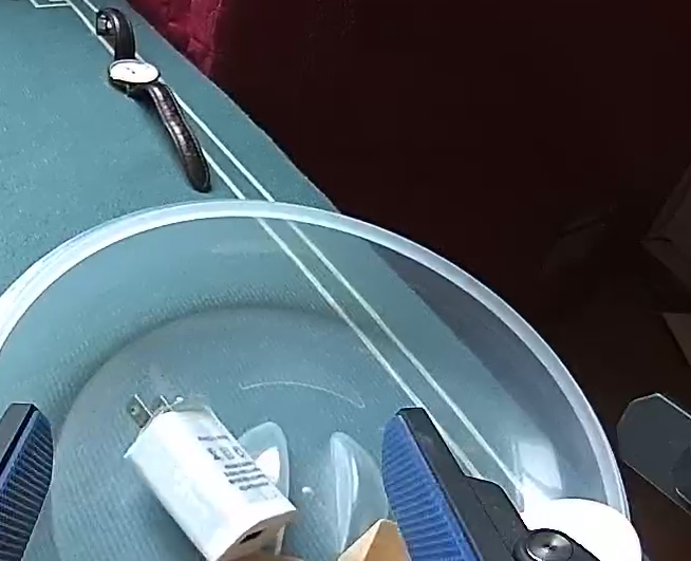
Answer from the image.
What's the 3D distance the surface at (429, 517) to the surface at (113, 305)? Answer in a sentence.

Between the surface at (429, 517) and the surface at (113, 305), the distance is 0.159 metres.

Compute the depth of the surface at (74, 464) in camera coordinates. Answer in a sentence.

The distance between the lens and the surface at (74, 464) is 0.186 metres.

Which one is more distant from the lens: the surface at (429, 517) or the surface at (422, 283)? Answer in a sentence.

Of the surface at (429, 517) and the surface at (422, 283), the one sitting further away is the surface at (422, 283).

Say which is more distant from the camera: the surface at (115, 542) or the surface at (113, 305). Answer in a sentence.

Checking the surface at (115, 542) against the surface at (113, 305), the farther from the camera turns out to be the surface at (113, 305).

Using depth, how far is the surface at (115, 542) from the surface at (642, 34)? Answer in a sentence.

The surface at (115, 542) and the surface at (642, 34) sit about 0.903 metres from each other.

